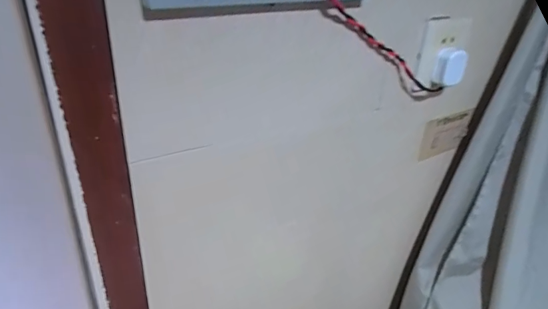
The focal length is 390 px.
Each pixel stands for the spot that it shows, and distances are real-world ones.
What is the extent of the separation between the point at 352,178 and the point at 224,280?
221 millimetres

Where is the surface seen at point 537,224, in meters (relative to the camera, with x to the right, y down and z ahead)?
(0.397, 0.106, 0.591)

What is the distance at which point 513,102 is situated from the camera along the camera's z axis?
56.2 centimetres

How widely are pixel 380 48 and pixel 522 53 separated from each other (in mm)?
239

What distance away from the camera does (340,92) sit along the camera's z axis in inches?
17.47

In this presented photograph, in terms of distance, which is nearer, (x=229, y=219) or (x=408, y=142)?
(x=229, y=219)

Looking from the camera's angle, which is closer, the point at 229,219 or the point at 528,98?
the point at 229,219

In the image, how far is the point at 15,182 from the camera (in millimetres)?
1103

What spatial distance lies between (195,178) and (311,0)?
0.20 metres

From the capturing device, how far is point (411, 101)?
0.51m

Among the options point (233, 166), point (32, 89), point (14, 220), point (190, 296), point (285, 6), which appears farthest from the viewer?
point (14, 220)

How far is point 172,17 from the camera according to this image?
0.975ft

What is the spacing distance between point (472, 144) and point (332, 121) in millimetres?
258

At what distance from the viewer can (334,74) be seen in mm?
426

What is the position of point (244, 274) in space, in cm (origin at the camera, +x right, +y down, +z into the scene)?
(-4.0, 16.4, 53.4)

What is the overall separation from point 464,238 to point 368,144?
0.851 feet

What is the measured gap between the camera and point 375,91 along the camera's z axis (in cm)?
46.6

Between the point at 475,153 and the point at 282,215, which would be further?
the point at 475,153

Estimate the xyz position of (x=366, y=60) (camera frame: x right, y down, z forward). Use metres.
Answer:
(0.103, -0.105, 0.439)

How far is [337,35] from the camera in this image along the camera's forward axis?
0.40m

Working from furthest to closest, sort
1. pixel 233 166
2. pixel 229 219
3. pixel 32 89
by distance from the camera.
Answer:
pixel 32 89 → pixel 229 219 → pixel 233 166

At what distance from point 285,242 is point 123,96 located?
0.939ft

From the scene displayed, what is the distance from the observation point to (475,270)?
2.100ft
